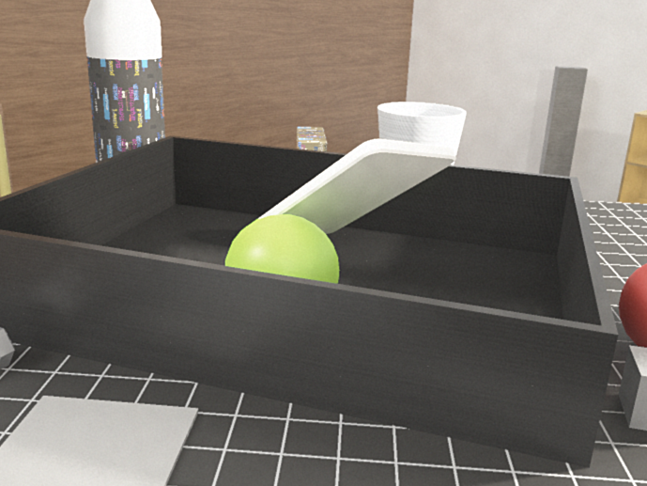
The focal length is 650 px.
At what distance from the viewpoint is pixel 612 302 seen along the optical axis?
50.8 cm

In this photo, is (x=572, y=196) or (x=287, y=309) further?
(x=572, y=196)

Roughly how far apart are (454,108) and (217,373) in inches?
17.12

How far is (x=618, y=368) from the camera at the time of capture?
1.367ft

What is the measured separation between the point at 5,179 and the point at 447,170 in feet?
4.82

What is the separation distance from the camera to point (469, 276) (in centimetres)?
53.7

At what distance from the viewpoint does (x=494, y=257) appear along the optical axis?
0.58m

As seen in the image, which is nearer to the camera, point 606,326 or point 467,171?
point 606,326

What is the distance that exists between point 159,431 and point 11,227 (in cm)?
21.8

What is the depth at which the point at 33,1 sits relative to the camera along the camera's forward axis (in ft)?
8.44

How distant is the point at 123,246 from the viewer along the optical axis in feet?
1.87

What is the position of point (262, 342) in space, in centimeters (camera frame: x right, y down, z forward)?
(-3.4, 5.5, 35.9)

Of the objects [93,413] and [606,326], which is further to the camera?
[93,413]

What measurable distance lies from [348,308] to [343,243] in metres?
0.26

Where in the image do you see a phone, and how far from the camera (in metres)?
[363,181], 0.408 metres

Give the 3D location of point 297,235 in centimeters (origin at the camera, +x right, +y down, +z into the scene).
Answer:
(-1.7, -0.5, 40.9)

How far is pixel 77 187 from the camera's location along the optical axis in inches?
20.79

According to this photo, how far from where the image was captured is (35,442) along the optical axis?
32.4 cm
